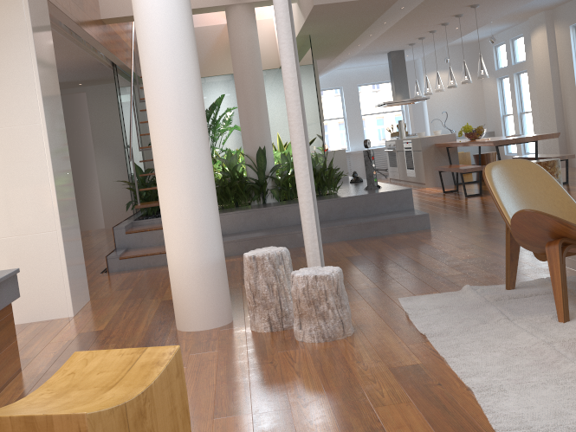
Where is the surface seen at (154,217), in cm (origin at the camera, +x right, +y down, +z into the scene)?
(-150, 2, 868)

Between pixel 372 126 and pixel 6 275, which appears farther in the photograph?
pixel 372 126

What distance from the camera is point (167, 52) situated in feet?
13.8

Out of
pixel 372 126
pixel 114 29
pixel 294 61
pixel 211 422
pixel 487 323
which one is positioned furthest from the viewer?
pixel 372 126

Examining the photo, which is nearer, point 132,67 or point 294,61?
point 294,61

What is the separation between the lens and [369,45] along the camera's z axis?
13224 mm

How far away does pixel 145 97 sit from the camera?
4.31 m

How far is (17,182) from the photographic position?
516 centimetres

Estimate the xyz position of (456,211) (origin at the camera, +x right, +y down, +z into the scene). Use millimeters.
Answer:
(1893, -50, 8599)

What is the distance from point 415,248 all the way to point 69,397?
15.2 ft

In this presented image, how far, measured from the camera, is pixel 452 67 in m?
16.8

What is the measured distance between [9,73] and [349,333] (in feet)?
9.67

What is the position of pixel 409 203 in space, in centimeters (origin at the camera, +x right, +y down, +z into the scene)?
(126, -14, 799)

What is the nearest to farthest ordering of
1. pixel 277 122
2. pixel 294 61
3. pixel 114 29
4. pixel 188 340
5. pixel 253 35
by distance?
pixel 188 340 → pixel 294 61 → pixel 253 35 → pixel 114 29 → pixel 277 122

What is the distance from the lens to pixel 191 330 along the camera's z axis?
171 inches

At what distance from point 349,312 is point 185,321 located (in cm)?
103

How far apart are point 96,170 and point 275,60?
348 centimetres

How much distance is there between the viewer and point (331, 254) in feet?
21.7

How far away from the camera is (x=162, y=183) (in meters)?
4.30

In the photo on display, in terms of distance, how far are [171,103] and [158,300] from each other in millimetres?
1747

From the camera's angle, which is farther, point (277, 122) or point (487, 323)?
point (277, 122)

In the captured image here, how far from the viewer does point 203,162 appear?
431 cm

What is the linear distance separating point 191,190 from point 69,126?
29.7 ft
